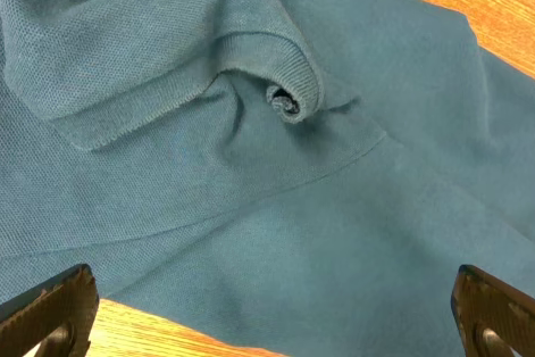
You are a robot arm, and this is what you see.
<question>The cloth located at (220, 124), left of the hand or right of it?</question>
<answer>left</answer>
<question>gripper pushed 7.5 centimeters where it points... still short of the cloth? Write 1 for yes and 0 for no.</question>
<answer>1</answer>
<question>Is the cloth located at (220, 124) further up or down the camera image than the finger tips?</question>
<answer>up</answer>
